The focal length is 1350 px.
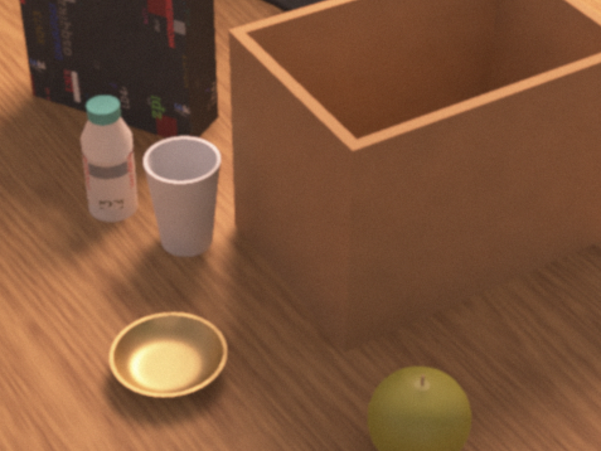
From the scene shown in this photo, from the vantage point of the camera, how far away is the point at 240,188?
126.5 cm

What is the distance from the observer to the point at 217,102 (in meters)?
1.428

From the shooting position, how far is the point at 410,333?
1195 millimetres

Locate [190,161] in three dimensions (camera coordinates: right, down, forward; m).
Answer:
(-0.102, -0.060, 1.266)

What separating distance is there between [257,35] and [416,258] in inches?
9.36

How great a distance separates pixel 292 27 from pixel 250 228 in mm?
203

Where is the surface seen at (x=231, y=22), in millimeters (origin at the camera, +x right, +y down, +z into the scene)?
(-82, -240, 1590)

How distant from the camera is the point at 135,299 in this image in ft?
4.028

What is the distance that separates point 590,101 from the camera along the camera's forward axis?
115.7cm

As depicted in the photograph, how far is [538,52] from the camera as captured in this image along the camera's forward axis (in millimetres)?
1274

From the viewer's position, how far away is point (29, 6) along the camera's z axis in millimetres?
1391

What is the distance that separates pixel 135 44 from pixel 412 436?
0.533 metres

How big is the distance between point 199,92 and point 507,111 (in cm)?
39.1

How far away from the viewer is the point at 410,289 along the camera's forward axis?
1.175 meters

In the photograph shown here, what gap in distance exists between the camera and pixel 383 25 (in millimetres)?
1245

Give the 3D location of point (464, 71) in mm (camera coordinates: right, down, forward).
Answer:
(163, -154, 1339)
